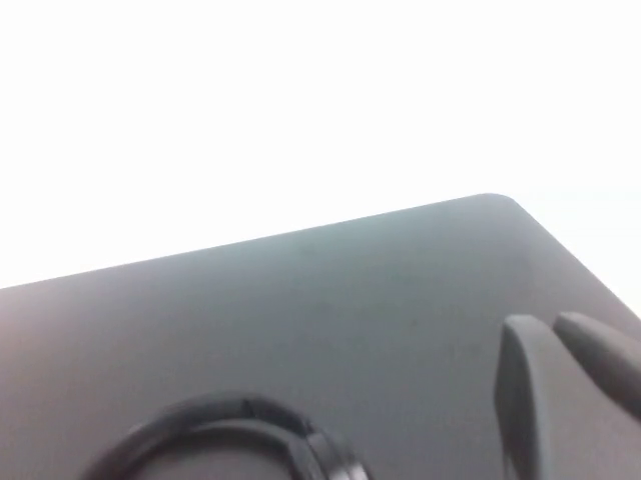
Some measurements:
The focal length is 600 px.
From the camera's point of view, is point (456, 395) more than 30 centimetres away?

Yes

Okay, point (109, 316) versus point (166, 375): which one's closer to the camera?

Point (166, 375)

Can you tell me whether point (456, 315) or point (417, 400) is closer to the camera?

Point (417, 400)

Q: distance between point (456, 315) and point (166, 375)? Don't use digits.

Twenty-five centimetres

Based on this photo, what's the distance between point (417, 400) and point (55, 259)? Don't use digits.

Forty-four centimetres

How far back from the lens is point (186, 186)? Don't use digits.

Sixty-six centimetres

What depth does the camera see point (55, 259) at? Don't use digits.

Sixty-eight centimetres

